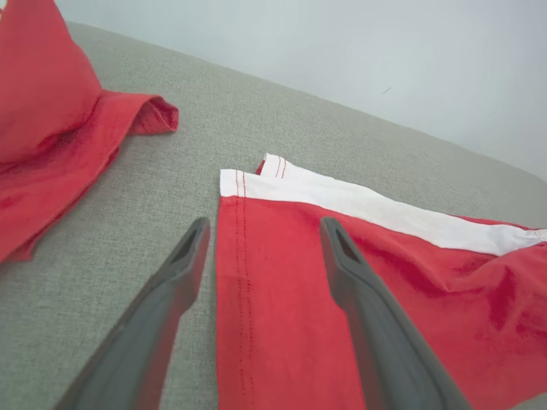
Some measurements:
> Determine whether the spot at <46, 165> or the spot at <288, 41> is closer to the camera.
spot at <46, 165>
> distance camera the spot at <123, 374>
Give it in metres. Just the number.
0.054
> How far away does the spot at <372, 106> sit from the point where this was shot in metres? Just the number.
0.595
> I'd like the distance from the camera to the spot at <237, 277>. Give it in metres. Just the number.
0.160
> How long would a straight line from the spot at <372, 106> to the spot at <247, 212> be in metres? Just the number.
0.515
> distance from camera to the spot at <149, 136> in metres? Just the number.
0.204
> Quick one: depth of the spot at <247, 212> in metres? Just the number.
0.188
